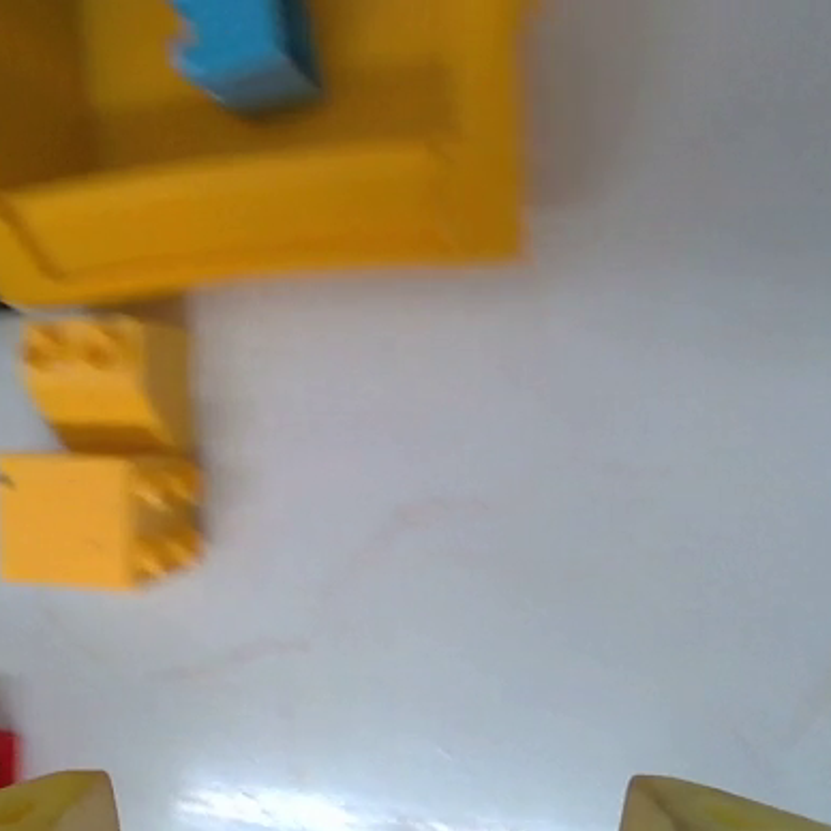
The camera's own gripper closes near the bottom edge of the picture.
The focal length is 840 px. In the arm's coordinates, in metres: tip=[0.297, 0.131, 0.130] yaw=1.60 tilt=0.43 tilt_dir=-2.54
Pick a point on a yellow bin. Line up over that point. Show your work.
Yellow bin: at (255, 204)
Where the gripper would land: (484, 603)
Offset right in the image ≈ -0.042 m
Offset up in the image ≈ 0.087 m
Image right, in the arm's axes = (cos(yaw), sin(yaw)) = (cos(1.60), sin(1.60)) = (-0.029, 1.000)
Image up, in the arm's axes = (-sin(yaw), cos(yaw)) = (-1.000, -0.029)
Move = offset right * image right + offset up * image up = -0.042 * (-0.029, 1.000) + 0.087 * (-1.000, -0.029) = (-0.086, -0.045) m
Goal = tip + move = (0.297, 0.131) + (-0.086, -0.045) = (0.211, 0.086) m
Distance to move = sqrt((-0.086)^2 + (-0.045)^2) = 0.097 m
Lined up before moving (within 0.02 m)? 0.097 >= 0.02, so no
